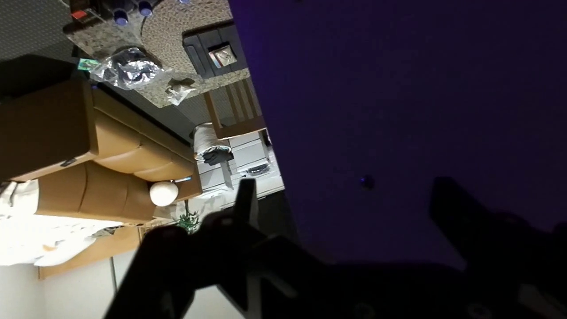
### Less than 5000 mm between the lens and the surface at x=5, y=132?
Yes.

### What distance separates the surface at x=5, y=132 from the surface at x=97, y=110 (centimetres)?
69.4

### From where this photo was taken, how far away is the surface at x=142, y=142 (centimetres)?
323.3

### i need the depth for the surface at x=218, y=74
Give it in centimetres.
112.5

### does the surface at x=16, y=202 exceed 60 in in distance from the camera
Yes.

